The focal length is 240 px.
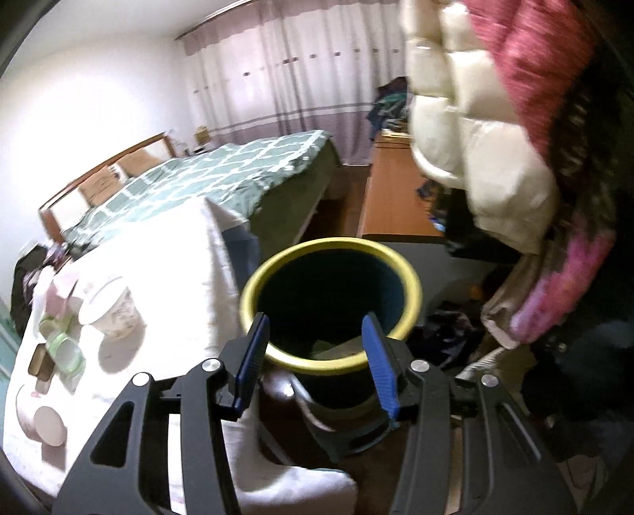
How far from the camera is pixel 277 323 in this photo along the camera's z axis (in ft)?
1.25

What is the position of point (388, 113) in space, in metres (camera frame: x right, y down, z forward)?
(0.619, -1.226, 1.716)

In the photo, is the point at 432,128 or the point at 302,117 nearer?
the point at 432,128

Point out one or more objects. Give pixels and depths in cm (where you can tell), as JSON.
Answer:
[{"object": "white-clothed table", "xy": [178, 277], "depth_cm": 30.9}, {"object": "cup", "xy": [110, 309], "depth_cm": 19.9}, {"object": "floor", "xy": [380, 470]}]

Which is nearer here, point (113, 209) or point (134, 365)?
point (134, 365)

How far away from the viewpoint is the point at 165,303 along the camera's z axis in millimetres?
269

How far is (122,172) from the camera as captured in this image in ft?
6.29

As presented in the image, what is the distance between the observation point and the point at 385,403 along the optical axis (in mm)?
68

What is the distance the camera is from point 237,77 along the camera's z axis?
2.39 metres

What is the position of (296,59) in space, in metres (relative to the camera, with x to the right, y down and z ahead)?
(-0.209, -2.346, 2.134)

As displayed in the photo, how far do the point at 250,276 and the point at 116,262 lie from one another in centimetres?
39.0

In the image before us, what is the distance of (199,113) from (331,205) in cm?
251.1

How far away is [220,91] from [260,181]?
8.624 feet

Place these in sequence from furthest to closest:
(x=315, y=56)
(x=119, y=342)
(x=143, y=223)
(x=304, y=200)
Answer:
(x=315, y=56) > (x=304, y=200) > (x=143, y=223) > (x=119, y=342)

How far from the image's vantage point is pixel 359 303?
1.398 feet

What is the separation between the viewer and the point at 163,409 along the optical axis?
0.06 m

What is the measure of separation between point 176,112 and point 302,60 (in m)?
1.87

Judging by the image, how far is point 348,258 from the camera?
399 millimetres
